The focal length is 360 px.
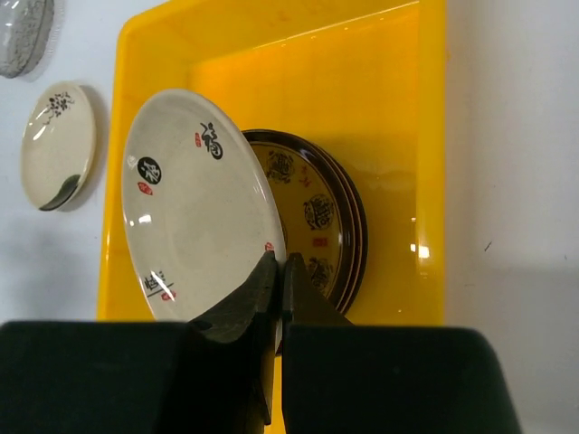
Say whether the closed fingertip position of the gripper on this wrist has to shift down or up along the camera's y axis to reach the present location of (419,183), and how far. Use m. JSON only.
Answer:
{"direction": "up", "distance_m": 0.033}

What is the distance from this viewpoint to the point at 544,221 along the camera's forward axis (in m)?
0.188

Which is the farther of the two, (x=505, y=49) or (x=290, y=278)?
(x=505, y=49)

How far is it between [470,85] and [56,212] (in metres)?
0.449

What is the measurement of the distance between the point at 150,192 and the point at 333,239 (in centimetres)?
11.6

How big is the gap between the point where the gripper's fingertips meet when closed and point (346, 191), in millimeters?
74

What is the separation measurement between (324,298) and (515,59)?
0.639 ft

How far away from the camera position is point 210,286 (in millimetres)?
200

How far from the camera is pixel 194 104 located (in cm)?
16.6

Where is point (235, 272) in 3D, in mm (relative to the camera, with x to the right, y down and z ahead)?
(-32, 30, 183)

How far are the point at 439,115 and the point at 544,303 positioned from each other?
11.5 centimetres

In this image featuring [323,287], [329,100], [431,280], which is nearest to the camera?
[431,280]

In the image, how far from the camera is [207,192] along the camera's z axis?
0.187 m

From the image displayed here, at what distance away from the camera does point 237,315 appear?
0.081 meters

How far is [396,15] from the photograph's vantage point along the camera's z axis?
9.23 inches

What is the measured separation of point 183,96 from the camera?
168 mm

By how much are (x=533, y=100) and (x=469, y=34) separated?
0.057 meters

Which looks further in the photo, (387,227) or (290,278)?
(387,227)

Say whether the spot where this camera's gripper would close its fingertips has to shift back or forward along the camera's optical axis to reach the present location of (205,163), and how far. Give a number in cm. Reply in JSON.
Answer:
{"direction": "forward", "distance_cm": 3.2}

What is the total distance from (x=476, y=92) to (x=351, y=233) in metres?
0.113

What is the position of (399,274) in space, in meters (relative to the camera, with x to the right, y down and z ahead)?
(0.063, 0.037, 0.221)

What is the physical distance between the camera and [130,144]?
20.7 centimetres

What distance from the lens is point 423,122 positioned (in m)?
0.166

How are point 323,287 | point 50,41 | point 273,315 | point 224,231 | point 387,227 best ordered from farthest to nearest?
point 50,41 > point 387,227 > point 323,287 > point 224,231 > point 273,315

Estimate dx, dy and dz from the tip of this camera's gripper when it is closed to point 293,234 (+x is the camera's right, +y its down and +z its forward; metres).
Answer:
(0.003, -0.007, 0.069)

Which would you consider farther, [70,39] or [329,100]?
[70,39]

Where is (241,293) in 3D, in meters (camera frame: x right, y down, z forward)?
(-0.015, 0.021, 0.097)
